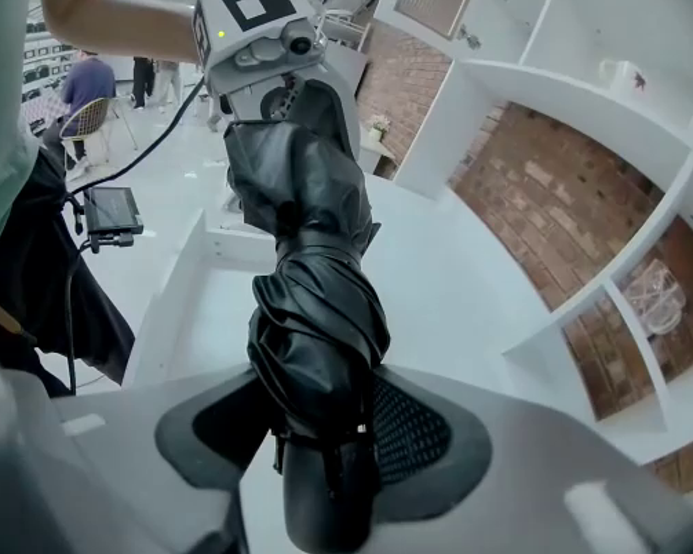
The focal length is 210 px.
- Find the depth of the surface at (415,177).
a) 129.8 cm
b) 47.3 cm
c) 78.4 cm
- c)
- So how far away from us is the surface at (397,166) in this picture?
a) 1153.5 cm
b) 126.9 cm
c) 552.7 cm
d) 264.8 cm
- b)
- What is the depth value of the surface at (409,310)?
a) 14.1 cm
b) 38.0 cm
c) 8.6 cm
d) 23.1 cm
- b)
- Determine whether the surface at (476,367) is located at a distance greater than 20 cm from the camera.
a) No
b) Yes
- b)
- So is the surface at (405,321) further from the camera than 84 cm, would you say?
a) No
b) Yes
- a)
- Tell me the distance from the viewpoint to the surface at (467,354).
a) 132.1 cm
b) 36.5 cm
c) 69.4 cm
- b)
